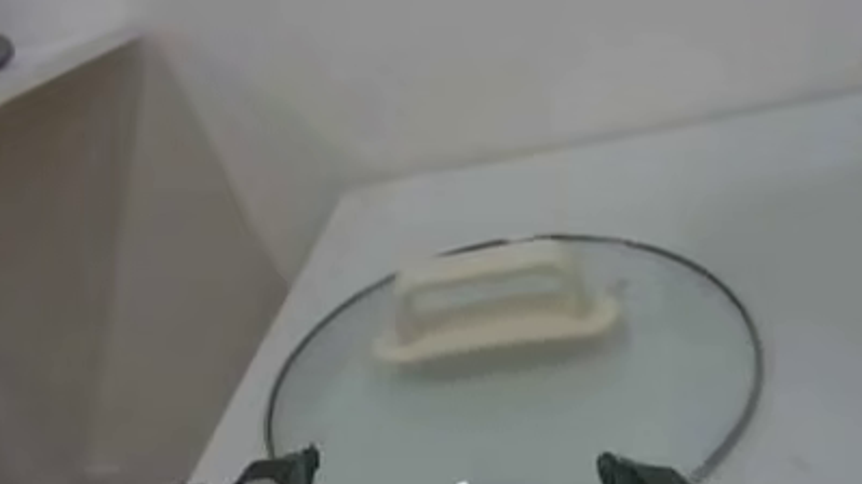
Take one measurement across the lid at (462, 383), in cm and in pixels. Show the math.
True size: about 27.8 cm
Edges: (277, 383), (759, 383)
Size in pixels = 759 - 277 = 482 px
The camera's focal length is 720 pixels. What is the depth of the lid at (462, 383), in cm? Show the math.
Distance from the camera = focal length * true size / size in pixels = 720 * 27.8 / 482 = 41.5 cm
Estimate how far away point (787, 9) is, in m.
0.600
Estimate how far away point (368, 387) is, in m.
0.423
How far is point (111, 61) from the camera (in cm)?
71.8
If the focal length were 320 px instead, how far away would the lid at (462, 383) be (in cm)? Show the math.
Distance from the camera = focal length * true size / size in pixels = 320 * 27.8 / 482 = 18.5 cm
